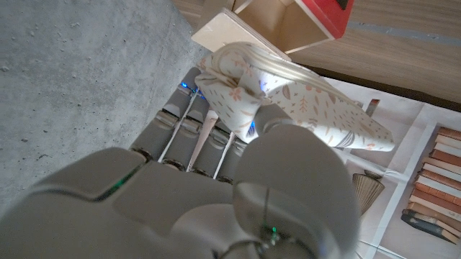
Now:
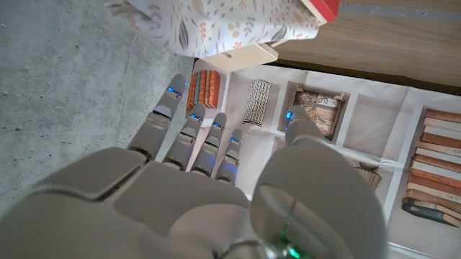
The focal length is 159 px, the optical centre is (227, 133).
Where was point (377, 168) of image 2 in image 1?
[381, 178]
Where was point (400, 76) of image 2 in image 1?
[417, 92]
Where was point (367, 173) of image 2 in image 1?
[371, 181]
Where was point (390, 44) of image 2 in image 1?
[405, 61]
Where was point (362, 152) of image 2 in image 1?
[368, 161]
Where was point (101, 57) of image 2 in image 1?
[140, 51]
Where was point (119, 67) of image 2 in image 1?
[154, 60]
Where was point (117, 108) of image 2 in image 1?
[148, 95]
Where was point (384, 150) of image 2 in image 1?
[390, 161]
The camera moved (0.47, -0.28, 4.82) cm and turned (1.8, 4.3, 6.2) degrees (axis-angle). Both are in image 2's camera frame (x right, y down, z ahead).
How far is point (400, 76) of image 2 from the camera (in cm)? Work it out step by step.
Match in image 1: (417, 92)
Lens distortion: small, but non-square pixels can throw off triangulation
Depth ≈ 41.8 cm
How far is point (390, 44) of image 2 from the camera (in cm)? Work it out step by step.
Match in image 1: (405, 61)
Lens distortion: small, but non-square pixels can throw off triangulation
Depth ≈ 31.9 cm
